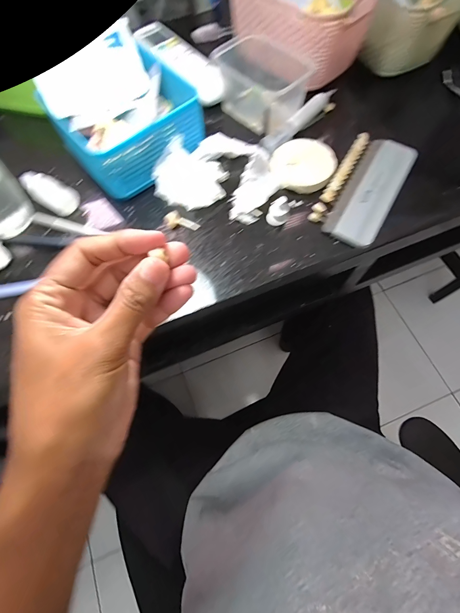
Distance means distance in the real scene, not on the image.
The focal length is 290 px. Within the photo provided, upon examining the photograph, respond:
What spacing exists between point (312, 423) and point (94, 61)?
548 mm

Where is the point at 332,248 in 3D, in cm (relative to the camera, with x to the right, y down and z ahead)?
(10.5, -6.0, 29.8)

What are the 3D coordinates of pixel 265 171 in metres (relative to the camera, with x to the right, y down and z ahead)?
(0.039, -0.151, 0.328)

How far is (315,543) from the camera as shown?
0.718 feet

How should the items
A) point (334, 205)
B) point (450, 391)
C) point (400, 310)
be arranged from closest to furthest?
point (334, 205) → point (450, 391) → point (400, 310)

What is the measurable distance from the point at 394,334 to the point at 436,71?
0.821m

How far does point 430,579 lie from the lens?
0.157 metres

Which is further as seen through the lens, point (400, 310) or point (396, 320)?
point (400, 310)

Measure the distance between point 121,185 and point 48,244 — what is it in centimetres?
9.8

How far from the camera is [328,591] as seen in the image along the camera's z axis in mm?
175

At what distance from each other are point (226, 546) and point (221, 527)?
34mm

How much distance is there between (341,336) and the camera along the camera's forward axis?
1.763ft

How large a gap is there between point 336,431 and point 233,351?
1.907 feet

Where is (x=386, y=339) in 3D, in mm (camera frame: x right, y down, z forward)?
(565, 118, 1057)

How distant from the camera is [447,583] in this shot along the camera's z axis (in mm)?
152

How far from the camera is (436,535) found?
7.39 inches

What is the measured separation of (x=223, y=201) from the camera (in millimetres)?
319

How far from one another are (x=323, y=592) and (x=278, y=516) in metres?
0.096

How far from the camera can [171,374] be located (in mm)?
920

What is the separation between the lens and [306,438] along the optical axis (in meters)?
0.448

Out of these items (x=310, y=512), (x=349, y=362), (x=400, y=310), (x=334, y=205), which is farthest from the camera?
(x=400, y=310)

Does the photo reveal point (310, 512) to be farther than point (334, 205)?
No
